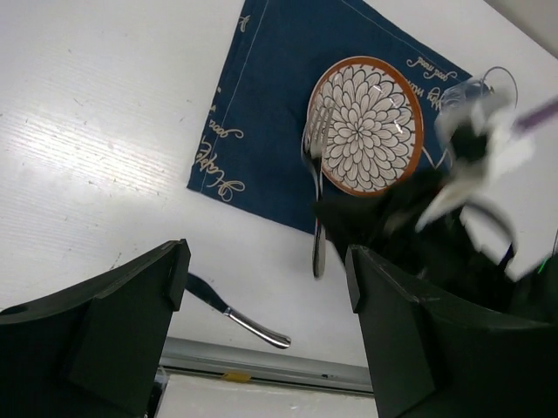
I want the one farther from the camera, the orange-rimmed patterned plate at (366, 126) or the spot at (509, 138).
orange-rimmed patterned plate at (366, 126)

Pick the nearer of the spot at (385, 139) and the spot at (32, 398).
spot at (32, 398)

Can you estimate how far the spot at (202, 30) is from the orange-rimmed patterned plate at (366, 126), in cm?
27.2

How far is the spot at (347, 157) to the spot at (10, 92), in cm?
42.3

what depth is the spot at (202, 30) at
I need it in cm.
43.7

